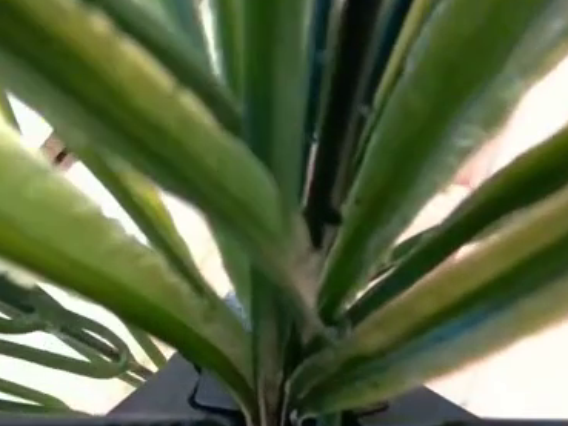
Could you estimate how far the point at 342,383 is from the camera? Round it. The depth is 7 cm.
How far is the point at 505,412 from me, looking through this camera? Round it. It's roughly 25 cm from the lens.
Give an estimate of the distance between the point at 505,412 and the point at 176,409. Round it. ~24 cm
Who is nearer to the camera, the point at 522,380 or the point at 202,406? The point at 202,406 sits closer.
Depth to the point at 410,396, please. Round it. 7 cm from the camera.
How far does the camera sit from the point at 153,402? Round it. It's about 6 cm away.
